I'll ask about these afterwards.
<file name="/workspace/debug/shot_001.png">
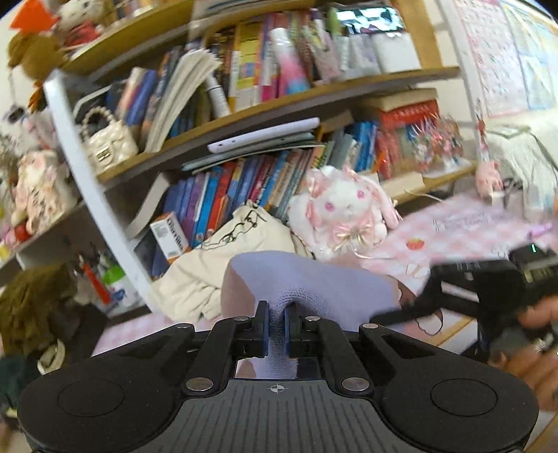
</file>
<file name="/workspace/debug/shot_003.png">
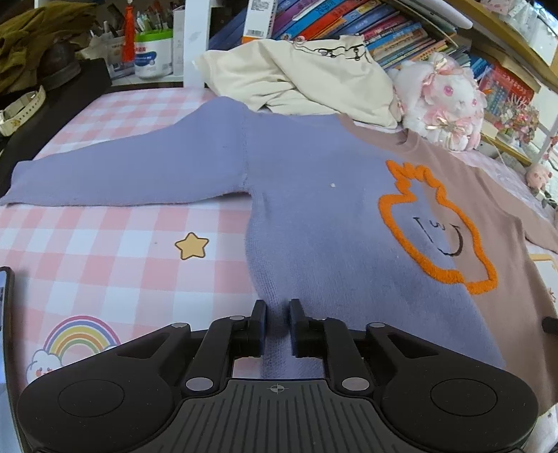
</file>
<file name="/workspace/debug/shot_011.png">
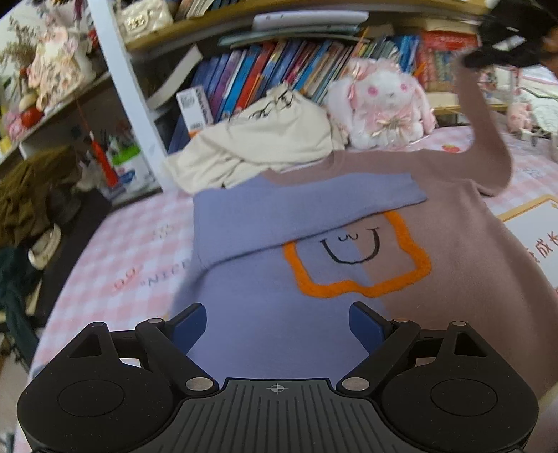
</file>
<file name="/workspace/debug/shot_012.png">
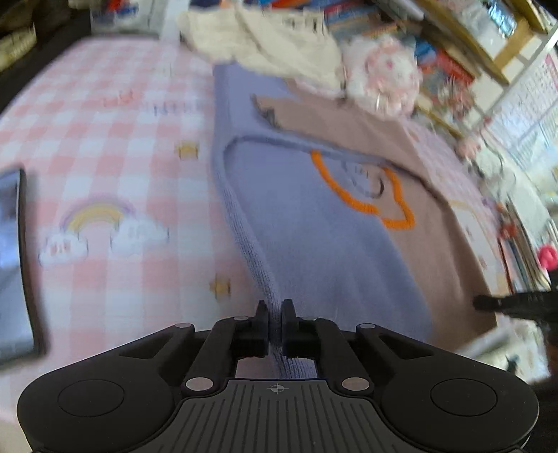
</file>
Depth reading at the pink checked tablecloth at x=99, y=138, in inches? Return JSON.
{"value_in": 8.2}
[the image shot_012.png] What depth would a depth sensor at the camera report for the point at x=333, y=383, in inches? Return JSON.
{"value_in": 2.3}
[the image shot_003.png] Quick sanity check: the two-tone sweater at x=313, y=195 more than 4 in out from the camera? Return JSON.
{"value": true}
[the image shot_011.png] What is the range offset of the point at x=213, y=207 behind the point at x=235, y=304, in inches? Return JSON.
{"value_in": 4.8}
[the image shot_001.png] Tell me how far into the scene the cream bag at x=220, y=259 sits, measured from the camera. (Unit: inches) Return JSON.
{"value_in": 21.0}
